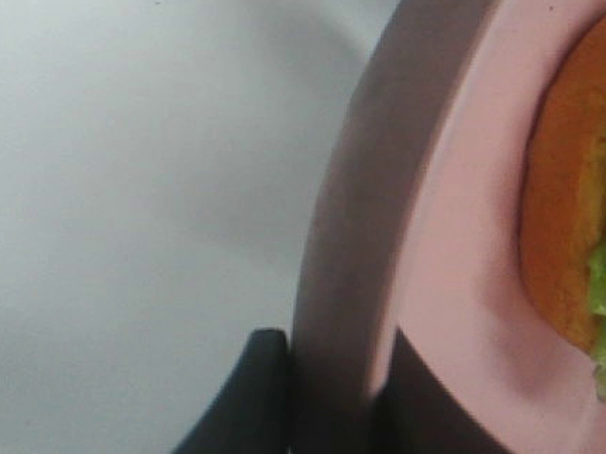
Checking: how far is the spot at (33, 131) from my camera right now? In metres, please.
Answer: 0.213 metres
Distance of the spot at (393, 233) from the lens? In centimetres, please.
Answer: 8.6 centimetres
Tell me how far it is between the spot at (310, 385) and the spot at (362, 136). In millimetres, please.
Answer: 35 millimetres
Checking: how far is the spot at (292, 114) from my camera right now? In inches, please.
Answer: 11.0 inches
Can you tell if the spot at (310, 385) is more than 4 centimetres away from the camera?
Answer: Yes
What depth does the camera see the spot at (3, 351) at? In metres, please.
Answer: 0.230 metres
